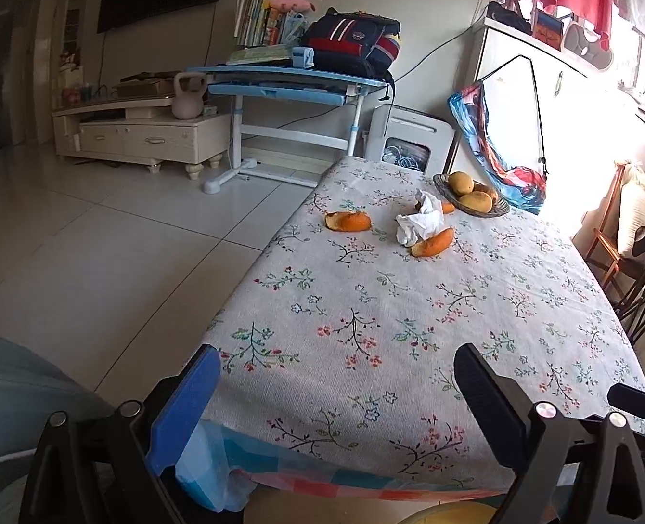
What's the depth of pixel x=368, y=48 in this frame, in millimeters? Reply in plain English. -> Close to 816 millimeters.
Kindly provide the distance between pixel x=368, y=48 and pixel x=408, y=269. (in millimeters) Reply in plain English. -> About 904 millimeters apart.
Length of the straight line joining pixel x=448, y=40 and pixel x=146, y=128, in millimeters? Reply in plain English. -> approx 1559 millimeters
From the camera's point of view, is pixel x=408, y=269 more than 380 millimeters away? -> no
